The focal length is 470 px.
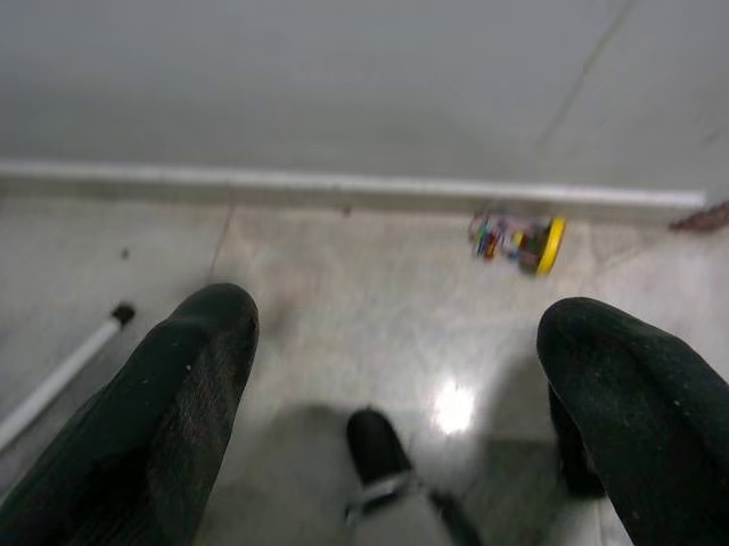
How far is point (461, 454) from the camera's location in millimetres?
658

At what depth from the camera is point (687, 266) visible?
0.723m

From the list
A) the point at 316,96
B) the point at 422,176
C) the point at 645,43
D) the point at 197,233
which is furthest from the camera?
the point at 197,233

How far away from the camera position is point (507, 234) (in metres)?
0.714

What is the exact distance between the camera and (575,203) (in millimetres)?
665

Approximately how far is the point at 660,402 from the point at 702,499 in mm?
13

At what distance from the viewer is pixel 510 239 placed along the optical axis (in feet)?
2.334

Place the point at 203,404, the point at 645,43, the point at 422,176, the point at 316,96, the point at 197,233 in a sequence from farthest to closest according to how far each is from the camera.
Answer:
the point at 197,233 > the point at 422,176 > the point at 316,96 > the point at 645,43 > the point at 203,404

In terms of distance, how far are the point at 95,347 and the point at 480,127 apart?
572 mm

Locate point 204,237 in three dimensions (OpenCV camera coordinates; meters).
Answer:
(-0.254, -0.048, 0.724)

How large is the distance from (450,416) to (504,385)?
91mm

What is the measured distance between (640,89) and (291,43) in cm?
32.1

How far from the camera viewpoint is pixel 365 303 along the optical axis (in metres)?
0.700

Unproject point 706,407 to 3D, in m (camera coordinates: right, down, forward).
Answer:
(0.045, 0.019, 0.062)

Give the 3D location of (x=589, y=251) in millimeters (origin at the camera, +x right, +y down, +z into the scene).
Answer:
(342, -25, 722)

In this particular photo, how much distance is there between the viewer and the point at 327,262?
2.337 ft

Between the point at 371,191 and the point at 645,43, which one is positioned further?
the point at 371,191

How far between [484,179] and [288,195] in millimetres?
278

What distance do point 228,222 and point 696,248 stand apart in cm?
73.2

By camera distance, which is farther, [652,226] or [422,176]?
[652,226]

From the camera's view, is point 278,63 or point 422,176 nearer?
point 278,63

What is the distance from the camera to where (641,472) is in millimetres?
71

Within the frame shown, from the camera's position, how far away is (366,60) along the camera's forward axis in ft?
1.353
